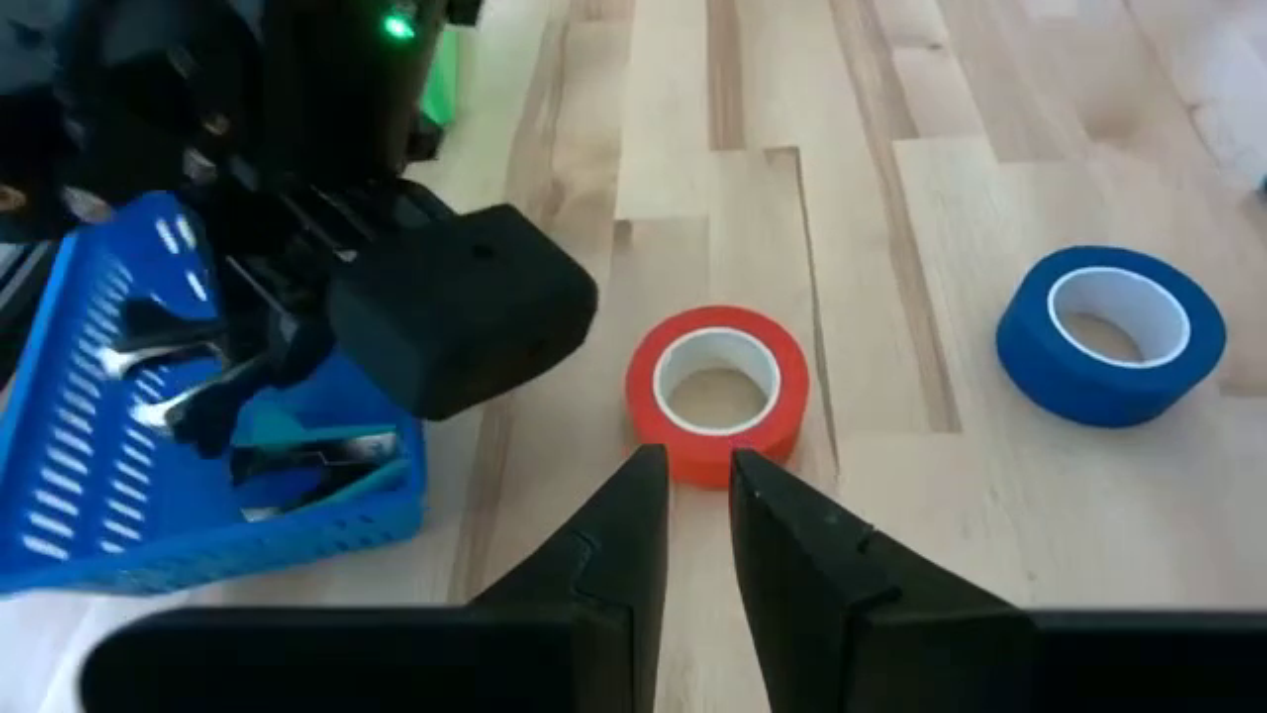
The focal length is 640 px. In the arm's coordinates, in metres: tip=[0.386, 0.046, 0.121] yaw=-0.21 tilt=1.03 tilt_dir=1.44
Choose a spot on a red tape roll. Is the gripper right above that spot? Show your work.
Red tape roll: pixel (719, 337)
Where the gripper would land: (719, 649)
Gap right in the picture ≈ 0.009 m
Gap up in the picture ≈ 0.098 m
Picture right, in the arm's axes = (cos(yaw), sin(yaw)) = (cos(-0.21), sin(-0.21)) = (0.978, -0.208)
Picture up, in the arm's axes = (-sin(yaw), cos(yaw)) = (0.208, 0.978)
Move = gap right × picture right + gap up × picture up = 0.009 × (0.978, -0.208) + 0.098 × (0.208, 0.978) = (0.029, 0.094) m
Target = tip + move = (0.386, 0.046) + (0.029, 0.094) = (0.415, 0.140) m
Distance to move = √(0.029² + 0.094²) = 0.098 m
Lined up (within 0.02 m)? 0.098 ≥ 0.02, so no
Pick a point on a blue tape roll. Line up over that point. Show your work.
Blue tape roll: pixel (1111, 284)
Where the gripper would land: (719, 649)
Gap right in the picture ≈ 0.149 m
Gap up in the picture ≈ 0.112 m
Picture right, in the arm's axes = (cos(yaw), sin(yaw)) = (cos(-0.21), sin(-0.21)) = (0.978, -0.208)
Picture up, in the arm's axes = (-sin(yaw), cos(yaw)) = (0.208, 0.978)
Move = gap right × picture right + gap up × picture up = 0.149 × (0.978, -0.208) + 0.112 × (0.208, 0.978) = (0.169, 0.079) m
Target = tip + move = (0.386, 0.046) + (0.169, 0.079) = (0.555, 0.125) m
Distance to move = √(0.169² + 0.079²) = 0.187 m
Lined up before moving (within 0.02 m)? 0.187 ≥ 0.02, so no
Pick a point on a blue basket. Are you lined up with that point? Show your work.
Blue basket: pixel (125, 523)
Where the gripper would land: (719, 649)
Gap right in the picture ≈ -0.201 m
Gap up in the picture ≈ 0.039 m
Picture right, in the arm's axes = (cos(yaw), sin(yaw)) = (cos(-0.21), sin(-0.21)) = (0.978, -0.208)
Picture up, in the arm's axes = (-sin(yaw), cos(yaw)) = (0.208, 0.978)
Move = gap right × picture right + gap up × picture up = -0.201 × (0.978, -0.208) + 0.039 × (0.208, 0.978) = (-0.188, 0.080) m
Target = tip + move = (0.386, 0.046) + (-0.188, 0.080) = (0.198, 0.126) m
Distance to move = √((-0.188)² + 0.080²) = 0.204 m
Lined up (within 0.02 m)? 0.204 ≥ 0.02, so no
